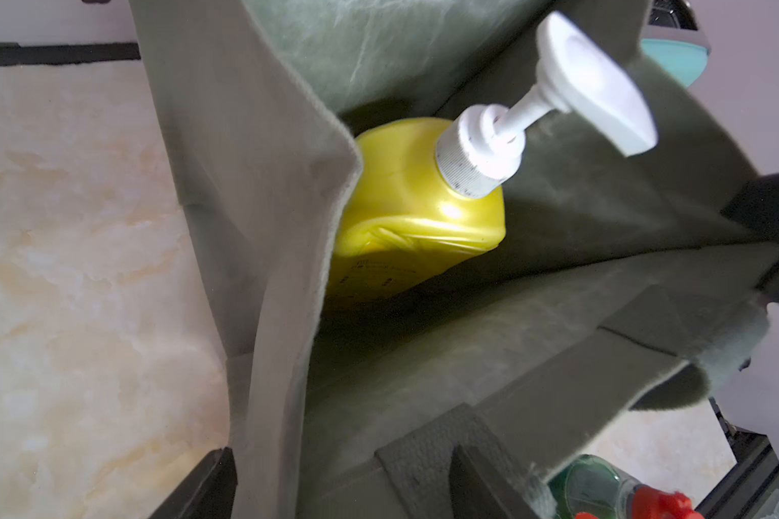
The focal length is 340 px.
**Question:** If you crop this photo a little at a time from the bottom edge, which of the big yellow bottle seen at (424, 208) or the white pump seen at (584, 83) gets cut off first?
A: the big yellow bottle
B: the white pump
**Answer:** A

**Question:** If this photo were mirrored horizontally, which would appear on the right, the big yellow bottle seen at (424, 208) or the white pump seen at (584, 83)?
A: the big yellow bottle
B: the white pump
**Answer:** A

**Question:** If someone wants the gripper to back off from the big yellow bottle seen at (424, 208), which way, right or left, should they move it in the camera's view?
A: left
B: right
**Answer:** A

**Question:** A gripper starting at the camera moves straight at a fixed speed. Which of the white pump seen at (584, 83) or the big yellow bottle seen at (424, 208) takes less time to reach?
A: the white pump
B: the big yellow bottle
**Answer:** A

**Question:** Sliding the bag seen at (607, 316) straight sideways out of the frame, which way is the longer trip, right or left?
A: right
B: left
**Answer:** B

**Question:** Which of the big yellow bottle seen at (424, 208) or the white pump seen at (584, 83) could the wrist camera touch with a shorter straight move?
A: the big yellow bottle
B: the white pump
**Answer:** B

